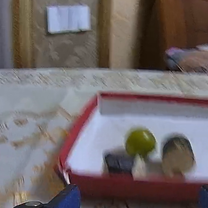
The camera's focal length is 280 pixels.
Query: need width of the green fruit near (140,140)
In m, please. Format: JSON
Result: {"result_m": 0.034}
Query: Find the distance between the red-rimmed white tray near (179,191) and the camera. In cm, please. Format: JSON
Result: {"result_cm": 23.6}
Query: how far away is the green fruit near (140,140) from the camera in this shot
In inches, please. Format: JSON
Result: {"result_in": 11.8}
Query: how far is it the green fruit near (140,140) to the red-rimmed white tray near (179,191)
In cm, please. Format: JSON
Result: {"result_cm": 8.4}
